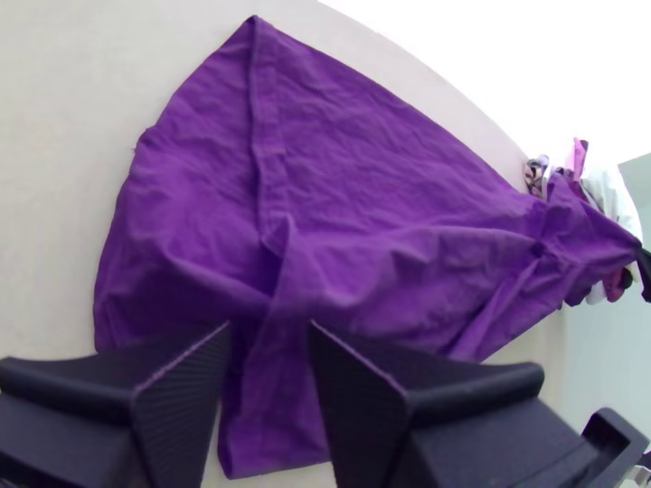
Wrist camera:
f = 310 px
Which has the lower depth value, pixel (42,255) or pixel (156,43)?

pixel (42,255)

Quick one: depth of pixel (271,164)? (Unit: centimeters) Say it as you would aloud.

nineteen centimetres

camera to pixel (131,150) distance pls
(Unit: centimeters) Say it as you would aloud.

fifteen centimetres

distance from camera to pixel (71,220)? (Unit: centimeters) Say it as you would aloud.

twelve centimetres

What depth does the camera see pixel (406,119) at? (Unit: centimeters) Say it as you would aloud.

twenty-nine centimetres

Pixel (33,221): more than 20 centimetres from the lens or not? Yes or no?

no

Pixel (33,221) to pixel (42,255), how far? (Unit: centimeters) Say it as you would aloud.

two centimetres

